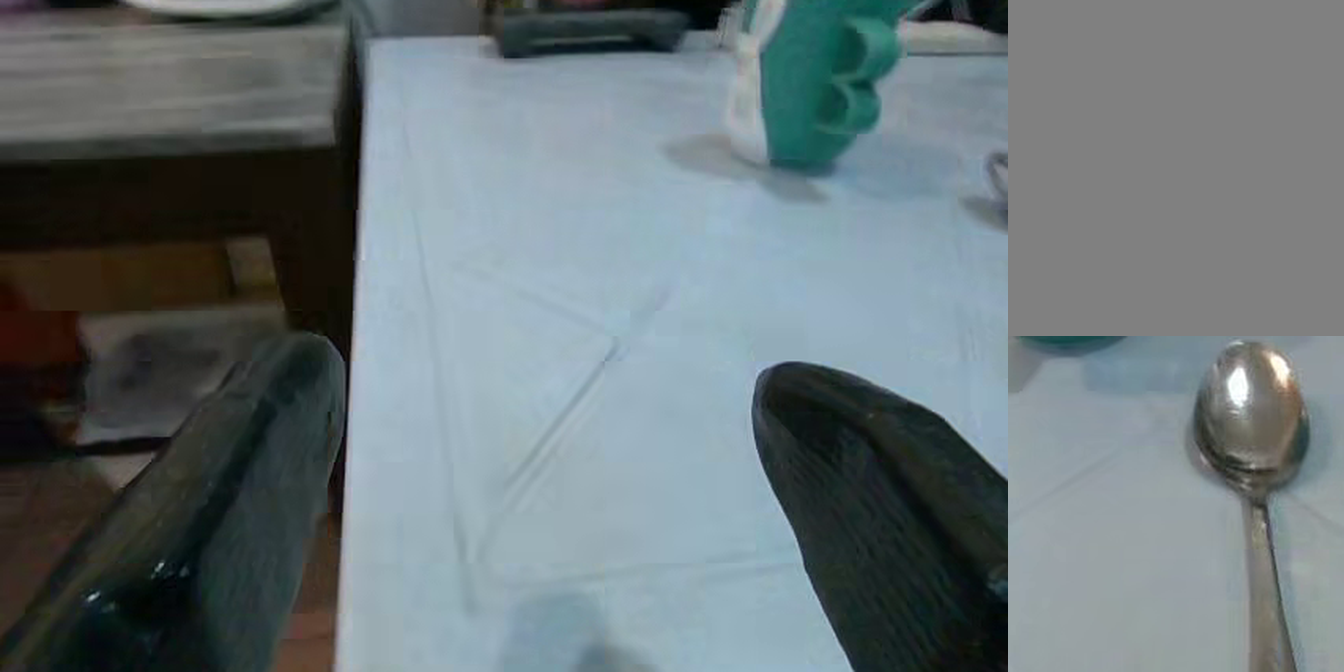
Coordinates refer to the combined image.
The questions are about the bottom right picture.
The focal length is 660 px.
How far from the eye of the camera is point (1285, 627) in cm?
17.7

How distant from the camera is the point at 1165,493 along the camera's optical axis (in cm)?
21.8

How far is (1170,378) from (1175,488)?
77mm

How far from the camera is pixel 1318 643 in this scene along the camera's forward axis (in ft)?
0.57

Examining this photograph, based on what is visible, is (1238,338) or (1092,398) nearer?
(1092,398)

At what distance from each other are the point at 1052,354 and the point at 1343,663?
193mm

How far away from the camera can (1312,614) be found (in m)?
0.18

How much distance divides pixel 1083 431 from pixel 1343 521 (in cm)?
10.0

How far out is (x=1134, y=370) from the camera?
0.932 ft

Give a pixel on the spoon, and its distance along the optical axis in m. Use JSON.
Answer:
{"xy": [1254, 456], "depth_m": 0.220}

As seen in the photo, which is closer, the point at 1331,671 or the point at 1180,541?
the point at 1331,671

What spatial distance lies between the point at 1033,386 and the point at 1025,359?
0.03 meters

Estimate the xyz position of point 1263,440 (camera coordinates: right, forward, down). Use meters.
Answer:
(0.029, 0.222, -0.022)

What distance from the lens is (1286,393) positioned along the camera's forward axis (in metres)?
0.23

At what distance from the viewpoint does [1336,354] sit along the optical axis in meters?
0.30

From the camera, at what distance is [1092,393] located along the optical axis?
26.9cm

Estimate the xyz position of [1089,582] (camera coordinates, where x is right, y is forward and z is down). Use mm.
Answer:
(-25, 188, 22)
